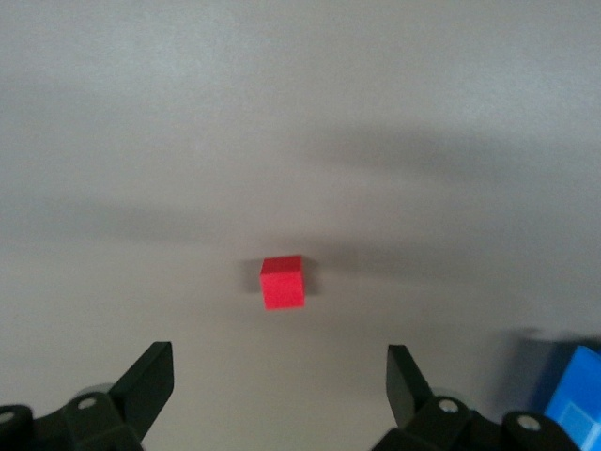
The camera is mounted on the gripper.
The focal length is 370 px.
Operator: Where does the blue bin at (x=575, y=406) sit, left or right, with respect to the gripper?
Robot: right
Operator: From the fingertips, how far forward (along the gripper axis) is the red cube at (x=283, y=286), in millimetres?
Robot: about 132 mm
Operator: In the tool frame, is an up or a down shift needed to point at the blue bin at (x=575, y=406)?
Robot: down
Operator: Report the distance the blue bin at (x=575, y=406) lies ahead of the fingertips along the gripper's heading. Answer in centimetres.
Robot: about 13.8 cm
